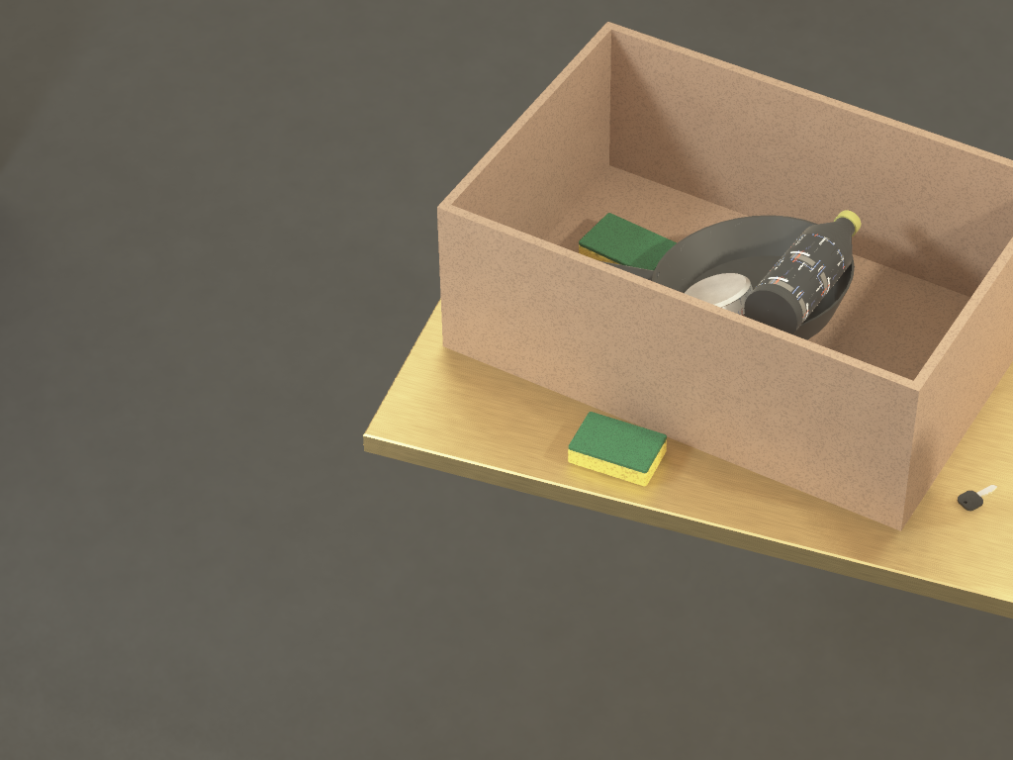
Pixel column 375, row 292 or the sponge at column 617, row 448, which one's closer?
The sponge at column 617, row 448.
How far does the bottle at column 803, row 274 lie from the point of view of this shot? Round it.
About 312 centimetres.
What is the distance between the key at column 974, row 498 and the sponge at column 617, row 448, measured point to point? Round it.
About 41 centimetres.
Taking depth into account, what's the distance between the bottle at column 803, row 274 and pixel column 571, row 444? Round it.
About 33 centimetres.
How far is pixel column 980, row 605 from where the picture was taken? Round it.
About 301 centimetres.
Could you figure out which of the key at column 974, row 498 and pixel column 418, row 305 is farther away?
Pixel column 418, row 305.
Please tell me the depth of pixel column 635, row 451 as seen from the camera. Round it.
About 312 centimetres.
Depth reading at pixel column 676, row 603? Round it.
About 383 centimetres.
